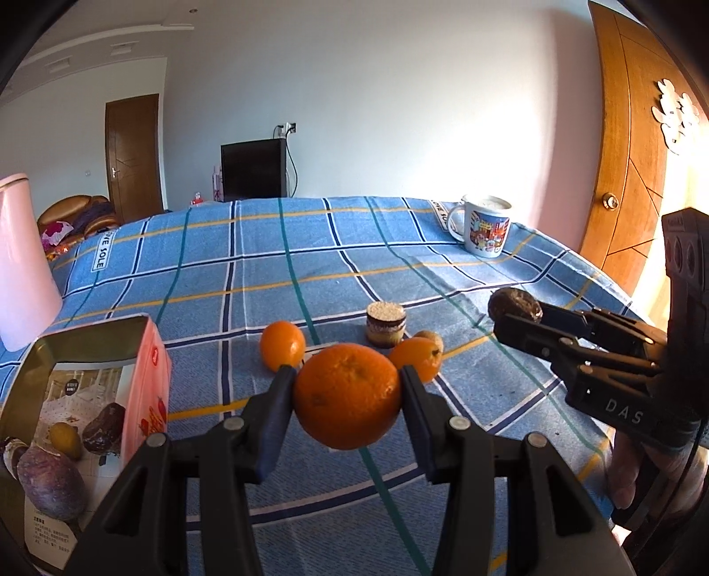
more remote of the small round layered cake seen at (x=387, y=324) and the open pink tin seen at (x=146, y=381): the small round layered cake
the spot at pixel (x=349, y=489) range from camera: 12 cm
the spot at pixel (x=324, y=185) distance to camera: 151 cm
